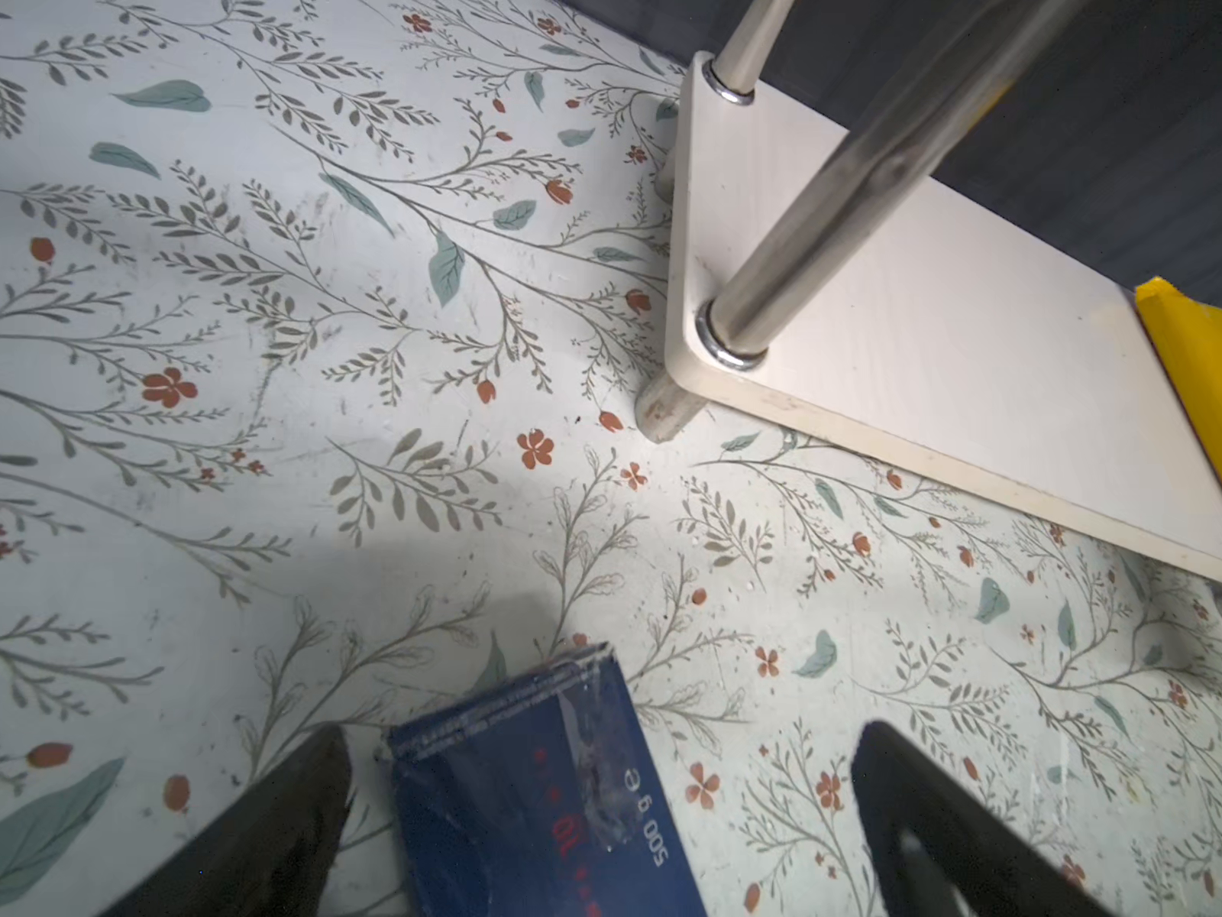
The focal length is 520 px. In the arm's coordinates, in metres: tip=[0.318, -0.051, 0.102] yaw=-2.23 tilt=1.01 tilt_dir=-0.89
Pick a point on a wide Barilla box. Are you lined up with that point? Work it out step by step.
Wide Barilla box: pixel (537, 829)
Going straight down, the gripper lands at: (528, 758)
Gap right in the image ≈ 0.003 m
Gap up in the image ≈ -0.015 m
Image right, in the arm's axes = (cos(yaw), sin(yaw)) = (cos(-2.23), sin(-2.23)) = (-0.612, -0.790)
Image up, in the arm's axes = (-sin(yaw), cos(yaw)) = (0.790, -0.612)
Move = gap right × image right + gap up × image up = 0.003 × (-0.612, -0.790) + (-0.015) × (0.790, -0.612) = (-0.014, 0.007) m
Target = tip + move = (0.318, -0.051) + (-0.014, 0.007) = (0.304, -0.044) m
Distance to move = √((-0.014)² + 0.007²) = 0.016 m
Lined up (within 0.02 m)? 0.016 < 0.02, so yes
